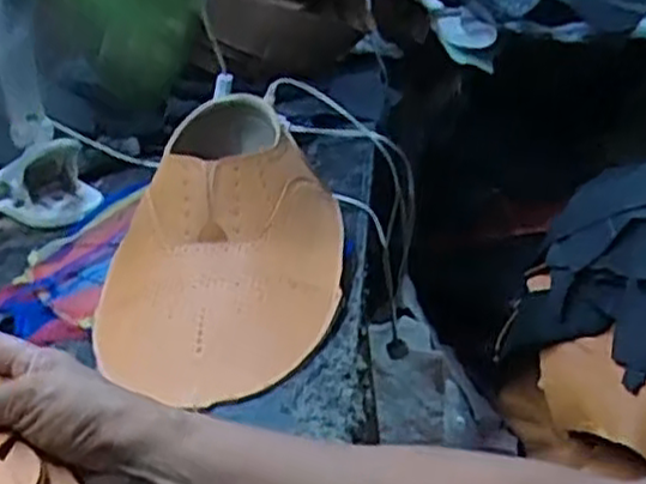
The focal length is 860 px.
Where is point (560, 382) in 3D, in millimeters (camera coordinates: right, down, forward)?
(262, 156, 948)

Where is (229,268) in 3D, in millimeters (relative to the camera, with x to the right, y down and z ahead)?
(-70, 20, 641)

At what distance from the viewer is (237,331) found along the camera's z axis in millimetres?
608

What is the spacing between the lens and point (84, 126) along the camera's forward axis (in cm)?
100.0

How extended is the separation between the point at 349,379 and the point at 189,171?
225 millimetres

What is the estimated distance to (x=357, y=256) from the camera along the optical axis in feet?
2.41

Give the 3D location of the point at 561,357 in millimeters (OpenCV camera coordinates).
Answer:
(268, 130, 966)

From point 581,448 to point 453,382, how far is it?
0.43 m

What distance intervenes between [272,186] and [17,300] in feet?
0.76

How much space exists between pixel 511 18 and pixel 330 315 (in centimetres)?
80.0

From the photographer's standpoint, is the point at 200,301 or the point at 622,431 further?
the point at 622,431

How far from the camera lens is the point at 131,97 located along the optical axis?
3.357 ft

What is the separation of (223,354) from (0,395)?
205 millimetres

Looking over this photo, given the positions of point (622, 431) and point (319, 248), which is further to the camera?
point (622, 431)

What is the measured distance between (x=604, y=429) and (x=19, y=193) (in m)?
0.65

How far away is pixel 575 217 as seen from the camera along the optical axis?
1.06 meters

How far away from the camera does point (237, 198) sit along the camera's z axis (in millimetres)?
668

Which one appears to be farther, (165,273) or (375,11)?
(375,11)

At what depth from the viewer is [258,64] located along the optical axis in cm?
114.2

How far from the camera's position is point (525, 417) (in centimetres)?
106.2

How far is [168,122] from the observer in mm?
1087

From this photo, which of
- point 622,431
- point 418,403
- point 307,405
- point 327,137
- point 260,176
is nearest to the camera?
point 307,405

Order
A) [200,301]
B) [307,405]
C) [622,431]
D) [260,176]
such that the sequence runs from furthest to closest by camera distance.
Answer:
[622,431] > [260,176] > [200,301] > [307,405]
